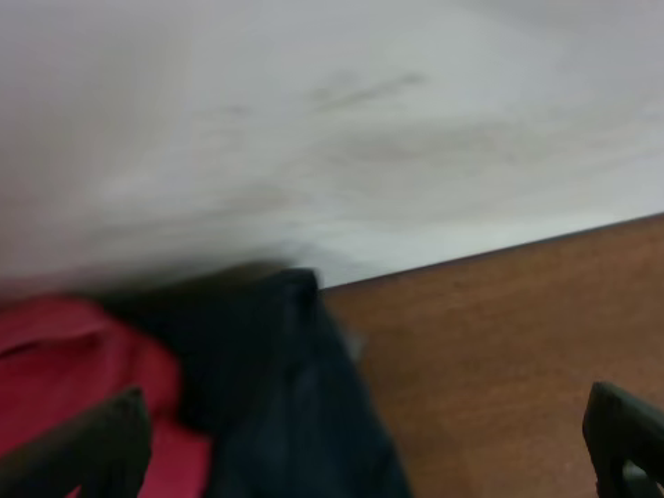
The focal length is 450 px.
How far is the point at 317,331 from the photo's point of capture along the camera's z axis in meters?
0.218

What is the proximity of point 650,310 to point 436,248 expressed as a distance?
141 millimetres

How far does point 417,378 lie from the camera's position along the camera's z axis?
0.269 m

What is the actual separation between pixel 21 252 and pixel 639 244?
0.344m

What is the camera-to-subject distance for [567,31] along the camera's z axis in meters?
0.136

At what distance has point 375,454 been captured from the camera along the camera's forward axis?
210 mm

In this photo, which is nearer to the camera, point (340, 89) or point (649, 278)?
point (340, 89)

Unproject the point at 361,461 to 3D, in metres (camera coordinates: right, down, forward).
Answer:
(0.014, 0.098, 0.206)

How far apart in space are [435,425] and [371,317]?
0.075 m

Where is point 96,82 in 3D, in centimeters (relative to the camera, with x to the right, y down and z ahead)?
(-6.4, -4.5, 12.7)

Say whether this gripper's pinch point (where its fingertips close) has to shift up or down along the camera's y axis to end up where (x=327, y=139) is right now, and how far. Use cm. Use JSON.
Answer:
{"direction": "up", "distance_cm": 7.4}

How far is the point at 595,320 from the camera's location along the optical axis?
26.6cm

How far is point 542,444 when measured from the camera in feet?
0.798

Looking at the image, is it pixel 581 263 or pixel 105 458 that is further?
pixel 581 263

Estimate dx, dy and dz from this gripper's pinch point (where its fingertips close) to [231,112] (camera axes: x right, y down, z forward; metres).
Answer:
(-0.039, -0.077, 0.051)

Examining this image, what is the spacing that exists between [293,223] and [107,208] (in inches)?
3.03

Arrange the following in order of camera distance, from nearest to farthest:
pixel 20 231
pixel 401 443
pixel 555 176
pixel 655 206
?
pixel 20 231 → pixel 555 176 → pixel 401 443 → pixel 655 206

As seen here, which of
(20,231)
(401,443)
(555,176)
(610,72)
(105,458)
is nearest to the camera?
(105,458)

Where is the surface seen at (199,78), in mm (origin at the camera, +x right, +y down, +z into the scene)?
(-37, -49, 131)

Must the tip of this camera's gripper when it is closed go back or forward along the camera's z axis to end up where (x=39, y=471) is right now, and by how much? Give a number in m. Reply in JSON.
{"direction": "back", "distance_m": 0.027}

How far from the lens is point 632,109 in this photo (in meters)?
0.178

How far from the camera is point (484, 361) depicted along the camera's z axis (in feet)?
0.874

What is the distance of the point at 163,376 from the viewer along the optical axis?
193 millimetres

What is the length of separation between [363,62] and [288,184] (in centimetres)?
6.5

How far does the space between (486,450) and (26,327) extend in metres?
0.235

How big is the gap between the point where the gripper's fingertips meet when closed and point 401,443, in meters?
0.181

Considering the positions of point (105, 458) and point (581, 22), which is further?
point (581, 22)
